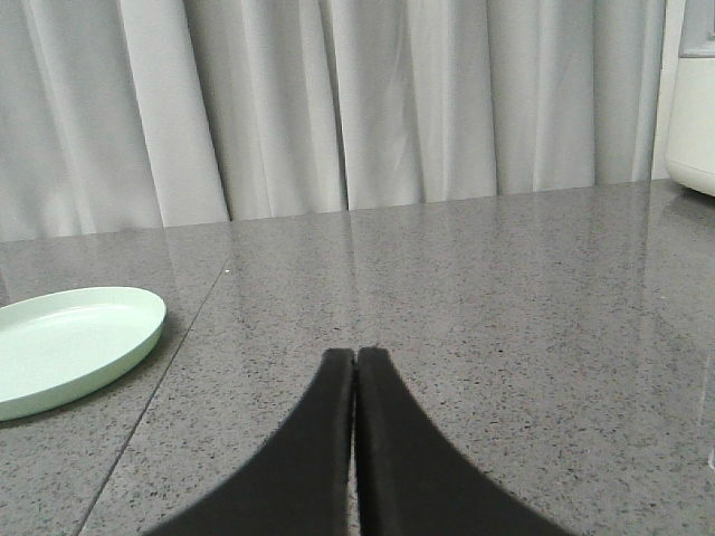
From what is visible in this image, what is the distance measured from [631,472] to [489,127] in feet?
1.928

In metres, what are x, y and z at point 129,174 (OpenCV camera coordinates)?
(-0.322, -0.108, 0.793)

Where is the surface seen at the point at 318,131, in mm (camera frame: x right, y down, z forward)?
(-52, -170, 790)

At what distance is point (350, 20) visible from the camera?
2.409 ft

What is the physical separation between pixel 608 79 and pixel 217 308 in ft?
2.084

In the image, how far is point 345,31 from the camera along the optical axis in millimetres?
738

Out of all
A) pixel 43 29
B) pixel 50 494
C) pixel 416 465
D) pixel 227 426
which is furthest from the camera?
pixel 43 29

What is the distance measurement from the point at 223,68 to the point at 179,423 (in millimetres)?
547

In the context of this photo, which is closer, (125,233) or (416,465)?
(416,465)

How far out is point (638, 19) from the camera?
2.498ft

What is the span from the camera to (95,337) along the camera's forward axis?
1.525ft

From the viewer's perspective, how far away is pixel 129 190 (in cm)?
79.8

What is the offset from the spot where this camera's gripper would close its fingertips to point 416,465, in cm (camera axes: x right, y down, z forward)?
(0.8, -0.1, -4.6)

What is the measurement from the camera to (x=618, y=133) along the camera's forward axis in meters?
0.819

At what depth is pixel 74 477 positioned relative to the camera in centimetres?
31.4

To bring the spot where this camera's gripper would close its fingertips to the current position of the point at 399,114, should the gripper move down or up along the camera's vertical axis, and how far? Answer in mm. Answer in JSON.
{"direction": "up", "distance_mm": 222}

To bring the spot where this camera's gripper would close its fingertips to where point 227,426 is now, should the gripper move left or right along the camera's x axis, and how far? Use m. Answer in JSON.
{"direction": "left", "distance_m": 0.080}

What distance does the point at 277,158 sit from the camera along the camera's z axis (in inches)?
31.14

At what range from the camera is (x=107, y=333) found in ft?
1.537

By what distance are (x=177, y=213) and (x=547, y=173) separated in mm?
549

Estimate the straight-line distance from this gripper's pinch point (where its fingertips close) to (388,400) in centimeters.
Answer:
2.8

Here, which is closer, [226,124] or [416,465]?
[416,465]

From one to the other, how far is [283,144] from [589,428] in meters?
0.588

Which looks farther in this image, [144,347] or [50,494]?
[144,347]

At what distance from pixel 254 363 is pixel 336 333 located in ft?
0.239

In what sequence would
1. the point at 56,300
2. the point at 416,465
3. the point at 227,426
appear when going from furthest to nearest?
the point at 56,300 → the point at 227,426 → the point at 416,465

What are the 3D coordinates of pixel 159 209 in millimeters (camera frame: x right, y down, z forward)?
(-286, -60, 809)
